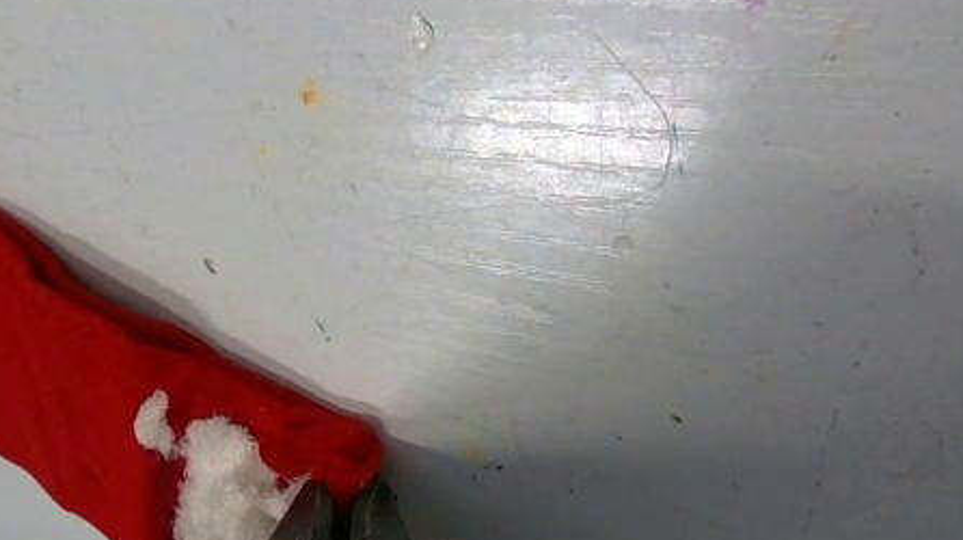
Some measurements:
How close are the fingertips to the red fabric sock, distance-wise?
(A) 9 cm (B) 15 cm
(A) 9 cm
